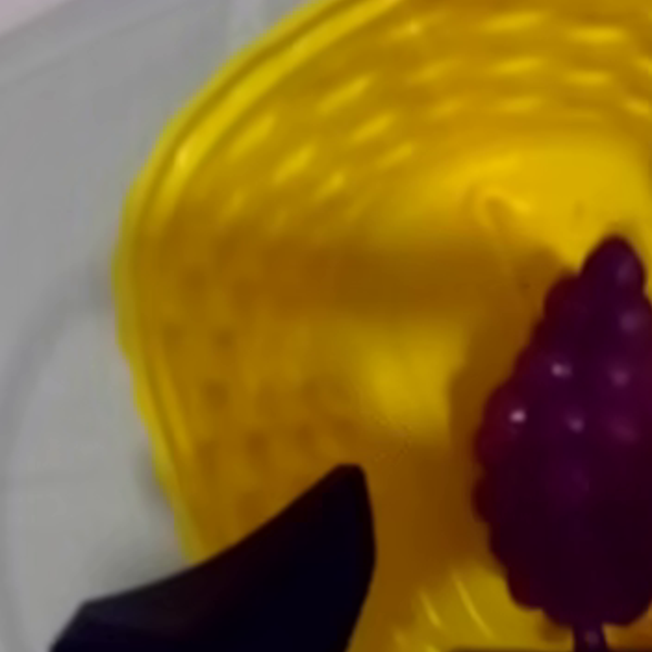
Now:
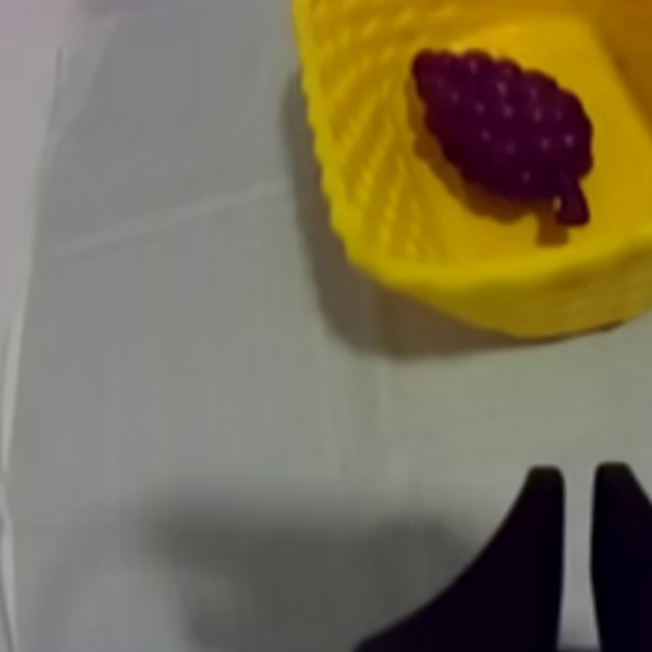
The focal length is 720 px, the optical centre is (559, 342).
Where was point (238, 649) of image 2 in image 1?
out of view
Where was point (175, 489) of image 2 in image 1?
out of view
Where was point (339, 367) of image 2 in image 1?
out of view
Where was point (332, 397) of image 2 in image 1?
out of view
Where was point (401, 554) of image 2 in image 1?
out of view
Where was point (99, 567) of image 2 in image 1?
out of view
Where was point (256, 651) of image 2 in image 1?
out of view
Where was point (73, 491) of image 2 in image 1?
out of view
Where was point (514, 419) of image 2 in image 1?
out of view
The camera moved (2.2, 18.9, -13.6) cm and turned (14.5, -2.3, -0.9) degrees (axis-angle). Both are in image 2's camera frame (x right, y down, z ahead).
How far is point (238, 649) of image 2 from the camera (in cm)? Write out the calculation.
In image 1: out of view, so can't triangulate
Depth ~ 30.8 cm
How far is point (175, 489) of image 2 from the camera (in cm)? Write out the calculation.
In image 1: out of view, so can't triangulate
Depth ~ 33.7 cm
